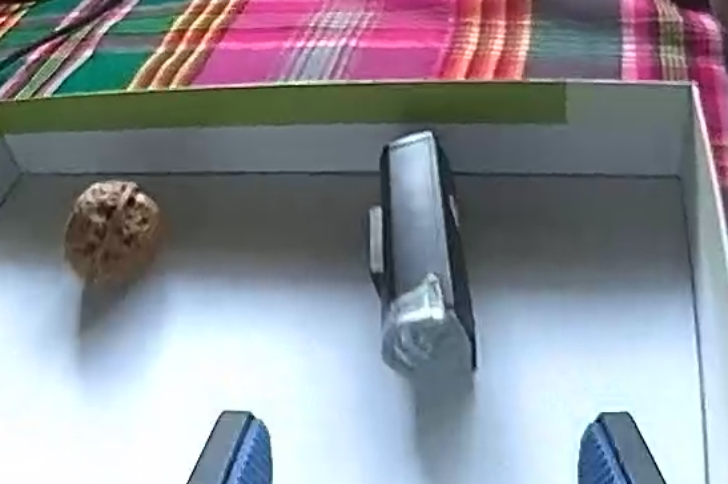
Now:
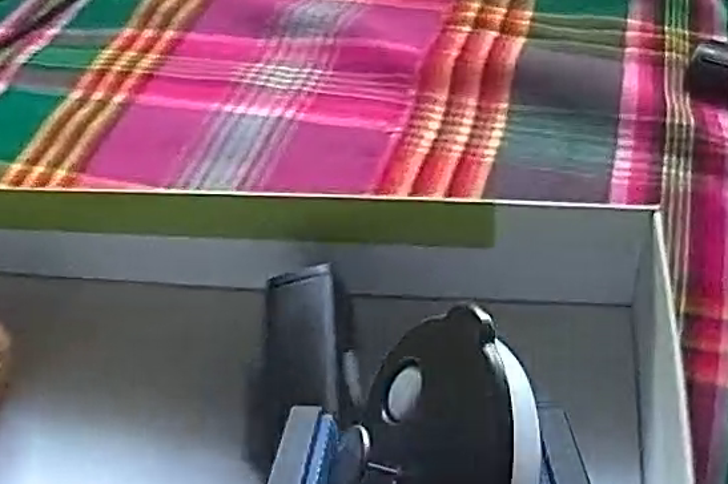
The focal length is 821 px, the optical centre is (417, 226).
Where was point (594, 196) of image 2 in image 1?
[616, 75]
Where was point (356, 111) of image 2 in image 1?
[408, 36]
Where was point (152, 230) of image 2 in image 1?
[269, 112]
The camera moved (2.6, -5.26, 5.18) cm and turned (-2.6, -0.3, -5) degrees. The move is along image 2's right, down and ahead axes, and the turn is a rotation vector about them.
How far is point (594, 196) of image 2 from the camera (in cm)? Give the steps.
Same point in image 1: (616, 75)
Lens distortion: small
Without the rotation = (616, 75) rotated by (2.6, 0.3, 5) degrees = (637, 54)
Disparity in y = 54 - 196 = -142 px
Pixels from centre = 54 - 226 = -172 px
Depth = (focal length * move down - pixels from centre * move ahead) / disparity = (821 * (-5.26) - (-172) * 5.18) / (-142) = (-4318.46 - (-890.96)) / (-142) = -3427.5 / (-142) = 24.1 cm
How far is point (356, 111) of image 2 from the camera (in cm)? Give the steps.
Same point in image 1: (408, 36)
Lens distortion: small
Without the rotation = (408, 36) rotated by (2.6, 0.3, 5) degrees = (431, -4)
Disparity in y = -4 - 111 = -115 px
Pixels from centre = -4 - 226 = -230 px
Depth = (focal length * move down - pixels from centre * move ahead) / disparity = (821 * (-5.26) - (-230) * 5.18) / (-115) = (-4318.46 - (-1191.4)) / (-115) = -3127.06 / (-115) = 27.2 cm
